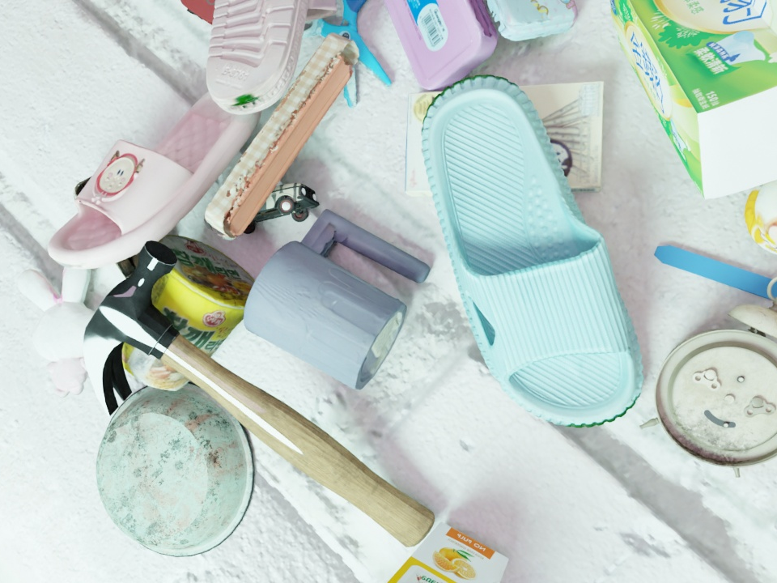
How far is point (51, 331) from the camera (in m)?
0.674
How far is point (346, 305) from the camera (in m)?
0.555
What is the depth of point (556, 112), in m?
0.568
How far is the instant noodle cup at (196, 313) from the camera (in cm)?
62.9
